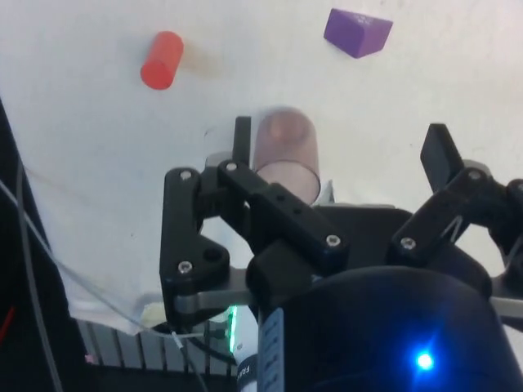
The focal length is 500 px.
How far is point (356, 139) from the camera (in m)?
0.55
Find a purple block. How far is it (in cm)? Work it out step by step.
Position in the image: (360, 34)
Edges: (325, 28), (385, 42)
Size in the image = sqrt((385 - 325)**2 + (42 - 28)**2) = 62 px
Physical size ~ 5.7 cm
Distance from the camera = focal length * physical size / size in the image = 500 * 5.7 / 62 = 46.0 cm
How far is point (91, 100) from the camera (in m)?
0.53
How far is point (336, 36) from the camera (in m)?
0.46
